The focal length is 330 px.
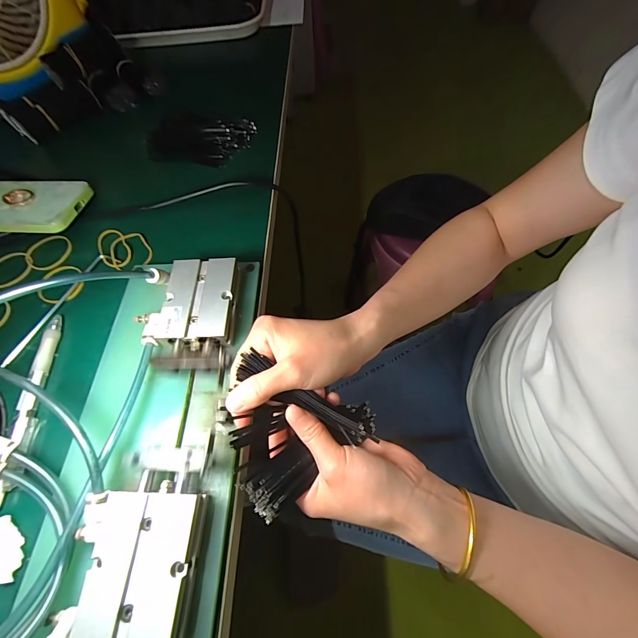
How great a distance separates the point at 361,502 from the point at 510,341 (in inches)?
10.10

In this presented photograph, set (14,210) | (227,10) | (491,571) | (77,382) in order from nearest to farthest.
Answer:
(491,571) < (77,382) < (14,210) < (227,10)

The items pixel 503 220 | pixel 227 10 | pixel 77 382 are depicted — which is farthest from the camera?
pixel 227 10

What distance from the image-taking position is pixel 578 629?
190 millimetres

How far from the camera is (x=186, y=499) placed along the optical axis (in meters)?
0.194

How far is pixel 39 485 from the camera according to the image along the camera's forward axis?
0.212 m

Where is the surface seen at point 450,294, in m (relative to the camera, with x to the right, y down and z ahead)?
(0.123, -0.023, 0.305)

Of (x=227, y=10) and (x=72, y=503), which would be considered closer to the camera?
(x=72, y=503)

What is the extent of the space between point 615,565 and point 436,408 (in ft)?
0.791

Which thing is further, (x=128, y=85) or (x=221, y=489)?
(x=128, y=85)

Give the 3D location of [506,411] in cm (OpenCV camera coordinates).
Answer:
(19.2, 9.5, 33.2)

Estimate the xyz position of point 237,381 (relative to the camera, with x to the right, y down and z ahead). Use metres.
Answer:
(-0.057, 0.044, 0.228)

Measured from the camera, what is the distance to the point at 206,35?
519mm

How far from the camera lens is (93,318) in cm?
29.3

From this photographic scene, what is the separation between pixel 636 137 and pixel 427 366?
31.8 cm

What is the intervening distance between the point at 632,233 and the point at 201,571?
0.316 m

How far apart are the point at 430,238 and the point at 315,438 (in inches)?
8.66

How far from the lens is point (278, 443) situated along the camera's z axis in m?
0.233

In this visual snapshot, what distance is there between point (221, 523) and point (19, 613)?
0.108 metres

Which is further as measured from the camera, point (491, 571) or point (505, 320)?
point (505, 320)

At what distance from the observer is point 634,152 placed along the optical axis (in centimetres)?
19.4

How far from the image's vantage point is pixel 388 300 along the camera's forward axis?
26.3 centimetres

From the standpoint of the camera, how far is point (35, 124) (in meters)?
0.421
